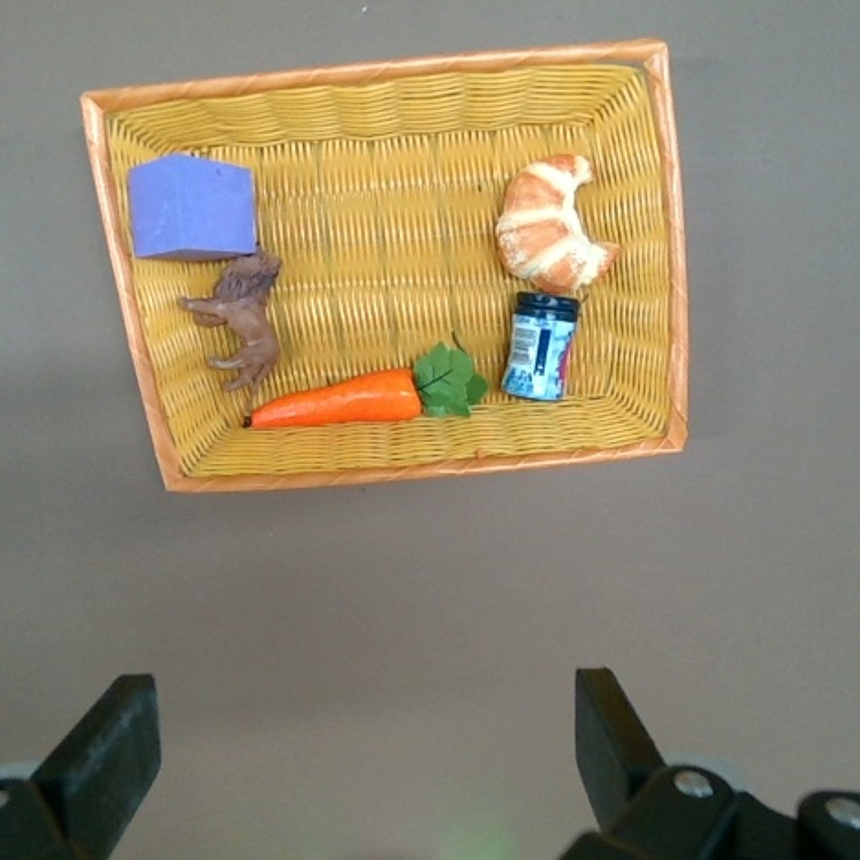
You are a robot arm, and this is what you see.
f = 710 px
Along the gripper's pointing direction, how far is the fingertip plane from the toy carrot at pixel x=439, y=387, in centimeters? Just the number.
38.4
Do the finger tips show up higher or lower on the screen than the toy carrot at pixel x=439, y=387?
lower
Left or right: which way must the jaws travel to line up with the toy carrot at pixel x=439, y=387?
right
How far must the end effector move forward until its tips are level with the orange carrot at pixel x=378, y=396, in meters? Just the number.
0.388
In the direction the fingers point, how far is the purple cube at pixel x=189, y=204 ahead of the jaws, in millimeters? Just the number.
321
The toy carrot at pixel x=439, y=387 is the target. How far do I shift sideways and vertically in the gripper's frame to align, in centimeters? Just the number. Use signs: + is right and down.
[3.2, -4.2]
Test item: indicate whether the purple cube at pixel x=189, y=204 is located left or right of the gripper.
left
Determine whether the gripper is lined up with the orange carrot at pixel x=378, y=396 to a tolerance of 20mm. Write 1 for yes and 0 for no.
0
